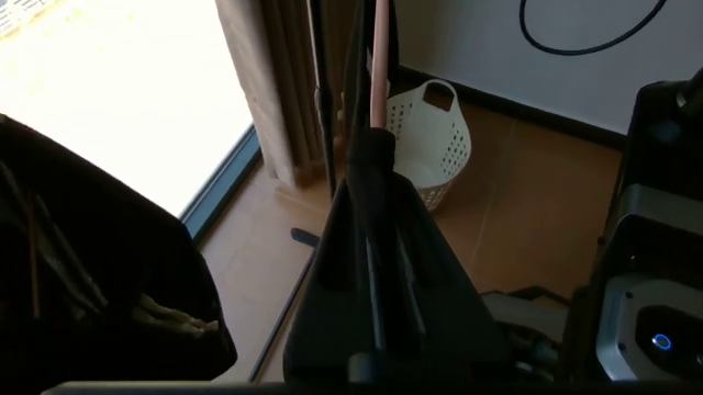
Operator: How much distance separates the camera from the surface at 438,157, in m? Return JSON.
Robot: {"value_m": 1.39}
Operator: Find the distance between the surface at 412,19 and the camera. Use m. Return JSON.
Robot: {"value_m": 1.46}
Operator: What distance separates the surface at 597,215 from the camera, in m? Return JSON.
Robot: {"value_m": 1.37}
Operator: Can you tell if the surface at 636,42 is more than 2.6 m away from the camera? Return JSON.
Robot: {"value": false}
